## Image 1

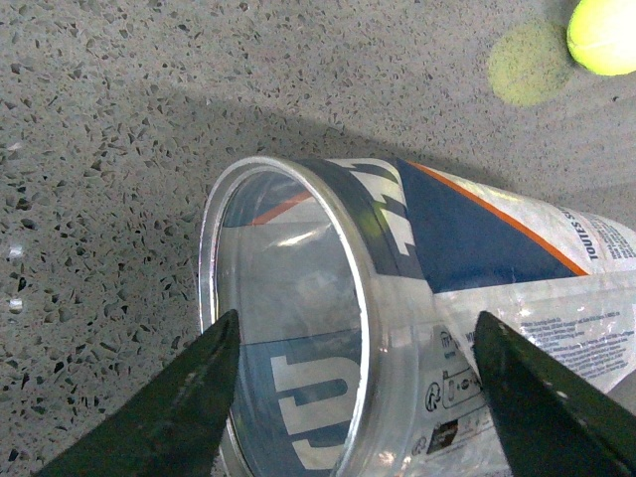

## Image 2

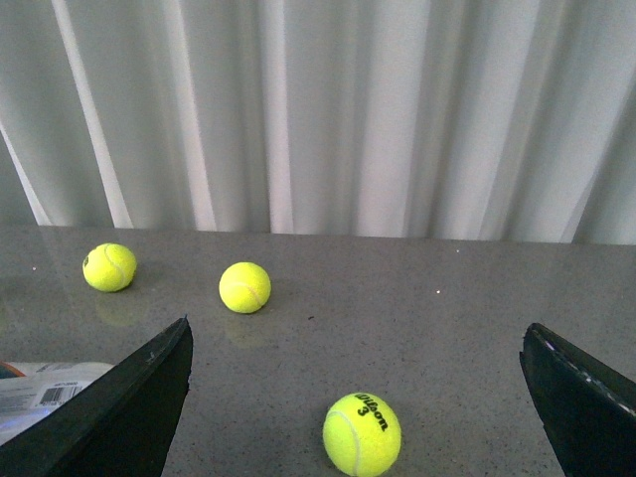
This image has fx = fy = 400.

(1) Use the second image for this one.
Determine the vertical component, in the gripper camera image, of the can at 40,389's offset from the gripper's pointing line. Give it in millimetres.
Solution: Looks like 195 mm down.
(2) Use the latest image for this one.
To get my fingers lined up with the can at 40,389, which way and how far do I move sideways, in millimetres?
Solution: 237 mm left to line up with the can at 40,389.
